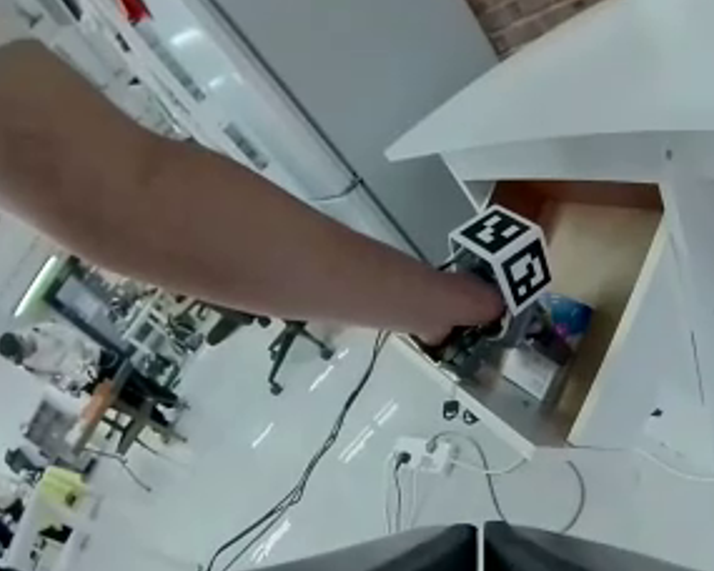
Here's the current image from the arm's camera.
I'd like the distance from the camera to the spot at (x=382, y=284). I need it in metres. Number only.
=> 0.301
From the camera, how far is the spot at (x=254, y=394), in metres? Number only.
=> 2.362
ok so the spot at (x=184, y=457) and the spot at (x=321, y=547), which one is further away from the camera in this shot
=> spot at (x=184, y=457)
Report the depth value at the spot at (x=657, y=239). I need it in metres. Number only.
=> 0.268
